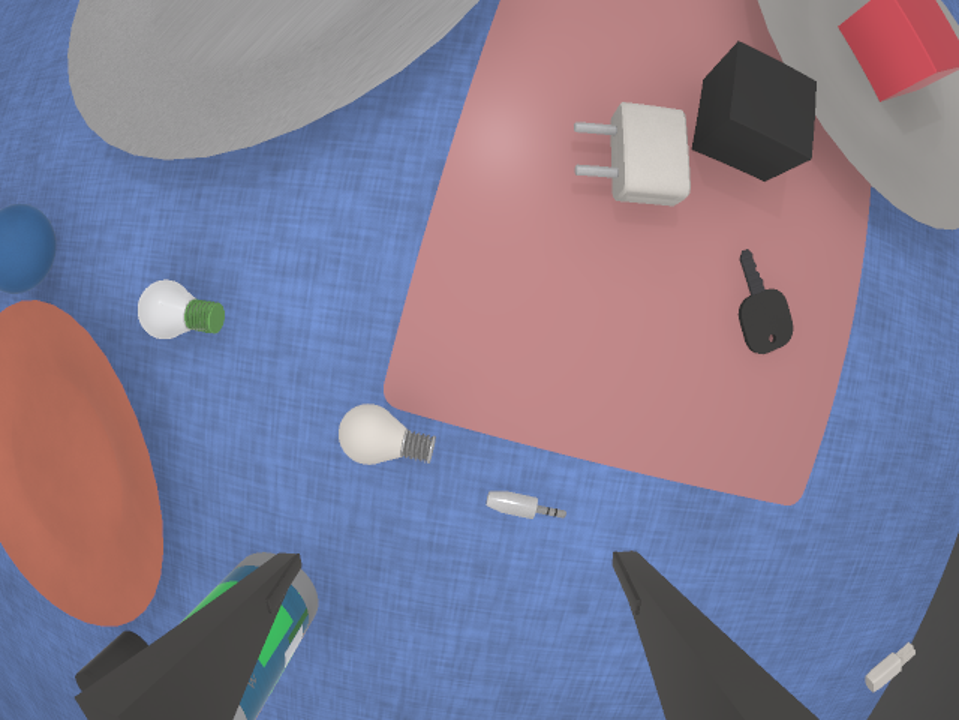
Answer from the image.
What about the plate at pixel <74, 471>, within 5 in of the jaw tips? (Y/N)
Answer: N
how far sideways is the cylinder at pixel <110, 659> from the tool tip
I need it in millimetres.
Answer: Left 213 mm
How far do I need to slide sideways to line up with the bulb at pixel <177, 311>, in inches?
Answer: Left 4.8 in
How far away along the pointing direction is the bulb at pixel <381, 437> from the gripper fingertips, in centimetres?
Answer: 5.8 cm
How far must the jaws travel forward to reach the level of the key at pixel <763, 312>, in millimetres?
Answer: 77 mm
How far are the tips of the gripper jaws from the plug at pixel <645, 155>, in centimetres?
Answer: 16.0 cm
